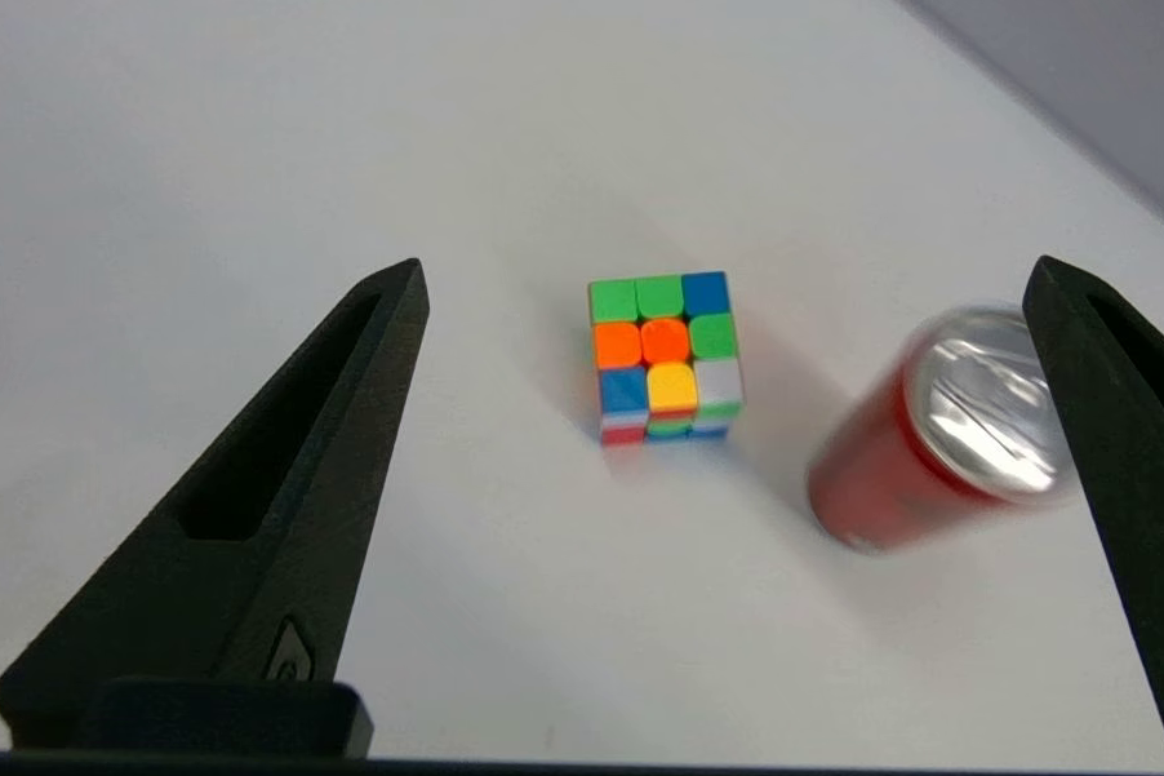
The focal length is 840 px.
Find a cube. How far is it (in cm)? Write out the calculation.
Position in the image: (663, 322)
Opposite edges: (593, 364), (737, 352)
Size in the image = sqrt((737 - 593)^2 + (364 - 352)^2) = 144 px
Actual size: about 6.0 cm
Distance from the camera = focal length * actual size / size in the image = 840 * 6.0 / 144 = 35.0 cm
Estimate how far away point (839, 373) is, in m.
0.422
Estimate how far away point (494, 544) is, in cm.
37.2
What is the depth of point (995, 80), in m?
0.517
